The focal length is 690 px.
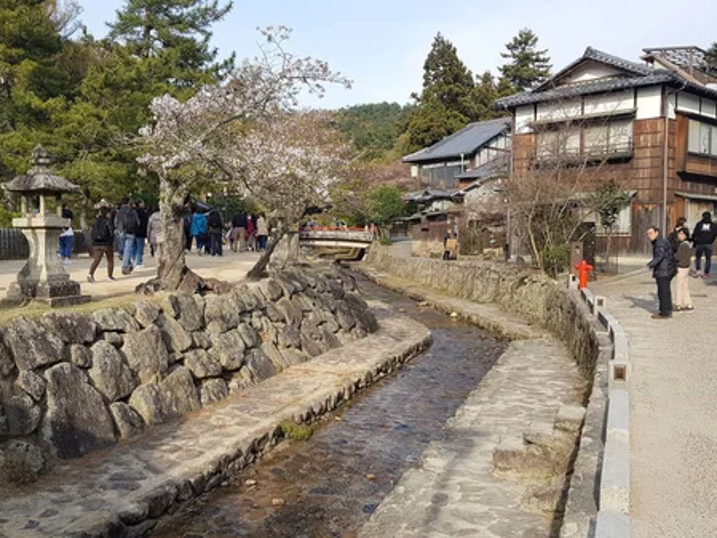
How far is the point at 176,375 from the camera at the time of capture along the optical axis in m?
9.44

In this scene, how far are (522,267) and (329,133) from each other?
19.0 meters

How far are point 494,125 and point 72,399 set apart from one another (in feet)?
140

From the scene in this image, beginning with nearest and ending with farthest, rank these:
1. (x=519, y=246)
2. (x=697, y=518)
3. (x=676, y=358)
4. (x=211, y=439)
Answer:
(x=697, y=518) → (x=211, y=439) → (x=676, y=358) → (x=519, y=246)

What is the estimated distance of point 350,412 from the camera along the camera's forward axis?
35.4 feet

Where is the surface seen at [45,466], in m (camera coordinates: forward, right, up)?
(6.87, -3.18, -2.01)

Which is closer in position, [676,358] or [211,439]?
[211,439]

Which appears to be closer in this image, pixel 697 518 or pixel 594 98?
pixel 697 518

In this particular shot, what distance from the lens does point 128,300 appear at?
987 centimetres

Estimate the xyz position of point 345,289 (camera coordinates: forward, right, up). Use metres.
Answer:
(19.17, -0.36, -0.57)

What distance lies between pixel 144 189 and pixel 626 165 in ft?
65.1

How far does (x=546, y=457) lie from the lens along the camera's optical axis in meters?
7.12

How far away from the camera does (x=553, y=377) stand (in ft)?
40.0

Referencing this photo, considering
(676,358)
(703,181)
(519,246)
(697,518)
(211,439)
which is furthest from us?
(703,181)

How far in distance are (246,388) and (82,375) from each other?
3.26m

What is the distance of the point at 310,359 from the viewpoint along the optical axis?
43.1 ft

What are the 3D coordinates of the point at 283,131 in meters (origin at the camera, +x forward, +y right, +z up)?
(27.55, -3.01, 5.48)

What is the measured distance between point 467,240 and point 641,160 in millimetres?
8055

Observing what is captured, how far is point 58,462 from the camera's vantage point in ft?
23.2

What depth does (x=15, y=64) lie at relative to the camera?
76.8 ft

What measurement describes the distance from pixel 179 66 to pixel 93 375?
24345 mm

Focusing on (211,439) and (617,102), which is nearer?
(211,439)

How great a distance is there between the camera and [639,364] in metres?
9.85
